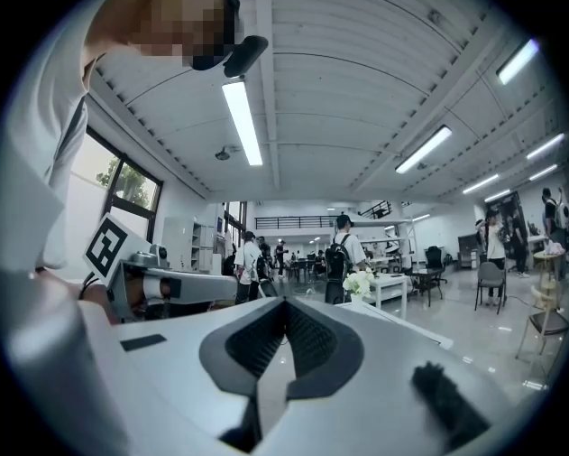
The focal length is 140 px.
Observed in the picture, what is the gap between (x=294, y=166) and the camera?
260.1 centimetres

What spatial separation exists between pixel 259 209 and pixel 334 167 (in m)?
3.239

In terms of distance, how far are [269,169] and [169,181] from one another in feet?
6.591

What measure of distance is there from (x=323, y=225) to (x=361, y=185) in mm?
2189

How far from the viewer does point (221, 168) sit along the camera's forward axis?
249.6cm

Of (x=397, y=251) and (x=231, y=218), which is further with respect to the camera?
(x=231, y=218)

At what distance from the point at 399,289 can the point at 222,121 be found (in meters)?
4.954

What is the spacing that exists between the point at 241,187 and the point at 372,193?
3.598 m

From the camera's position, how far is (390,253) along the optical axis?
2.588m

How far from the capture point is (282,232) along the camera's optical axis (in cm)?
478.8

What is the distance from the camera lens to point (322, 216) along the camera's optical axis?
505.9 cm

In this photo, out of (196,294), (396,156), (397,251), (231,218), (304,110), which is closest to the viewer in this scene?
(196,294)

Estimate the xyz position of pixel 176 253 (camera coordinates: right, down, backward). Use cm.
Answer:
(-175.9, 40.4, -185.6)

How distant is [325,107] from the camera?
4.419ft

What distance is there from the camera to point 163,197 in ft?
6.721

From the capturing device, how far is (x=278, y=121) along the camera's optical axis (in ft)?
5.168

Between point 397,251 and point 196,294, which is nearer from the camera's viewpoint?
point 196,294

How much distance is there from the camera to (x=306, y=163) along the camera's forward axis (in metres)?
2.515

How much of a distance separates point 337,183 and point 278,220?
2487 mm

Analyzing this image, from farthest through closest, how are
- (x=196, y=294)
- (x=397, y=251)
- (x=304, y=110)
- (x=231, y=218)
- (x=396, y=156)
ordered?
1. (x=231, y=218)
2. (x=397, y=251)
3. (x=396, y=156)
4. (x=304, y=110)
5. (x=196, y=294)

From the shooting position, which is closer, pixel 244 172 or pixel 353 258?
pixel 353 258

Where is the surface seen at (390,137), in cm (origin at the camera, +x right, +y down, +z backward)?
(173.4, -149.4, -162.8)

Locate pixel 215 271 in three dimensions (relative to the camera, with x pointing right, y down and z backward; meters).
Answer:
(-1.560, 0.966, -2.782)
